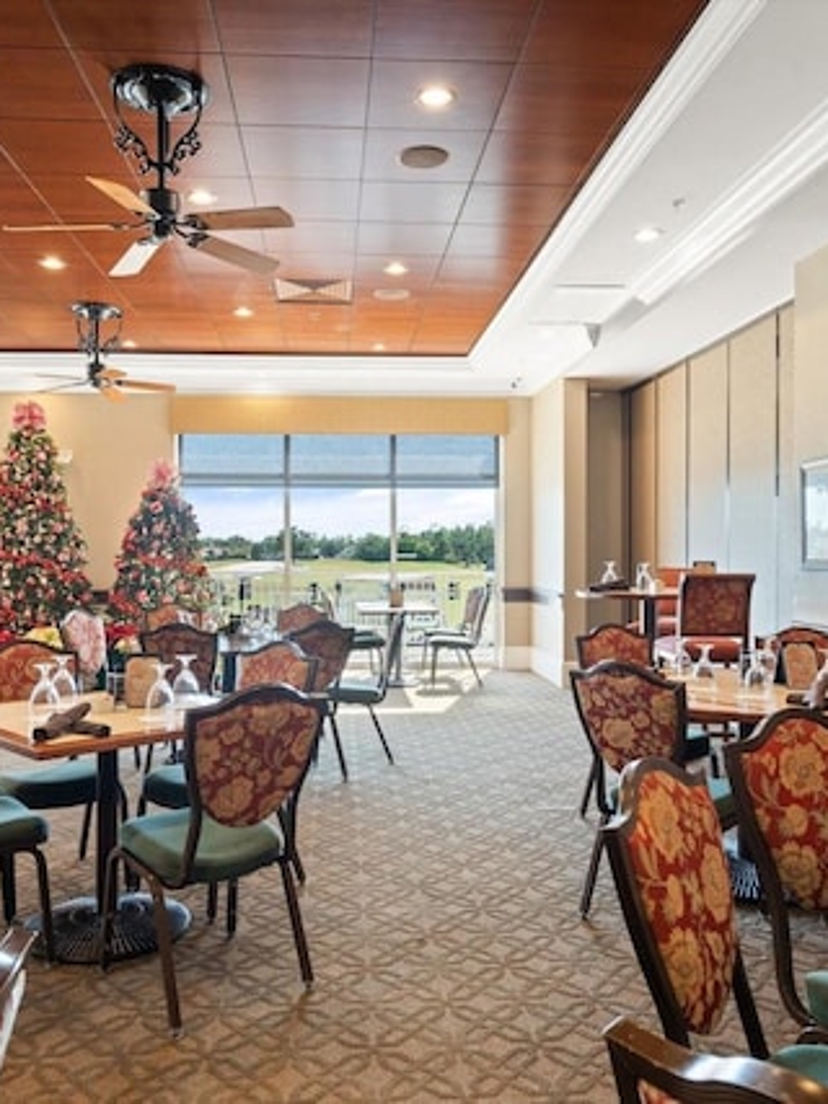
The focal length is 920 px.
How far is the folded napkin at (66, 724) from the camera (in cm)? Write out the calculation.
Opposite edges: (31, 733), (110, 727)
Physical size: about 26.6 cm
Size in pixels = sqrt((110 - 31)^2 + (733 - 727)^2) = 79 px
Distance from the camera = focal length * physical size / size in pixels = 920 * 26.6 / 79 = 309.8 cm
